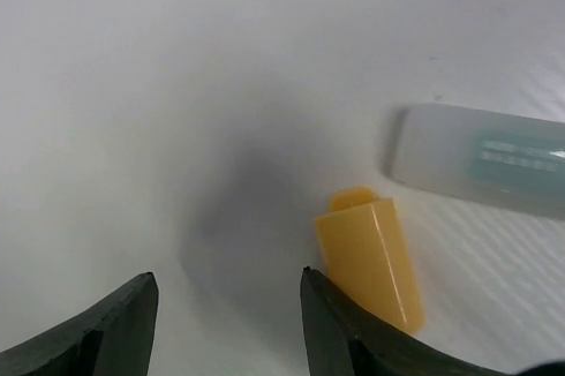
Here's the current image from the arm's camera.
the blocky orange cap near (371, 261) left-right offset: right: 0.040 m
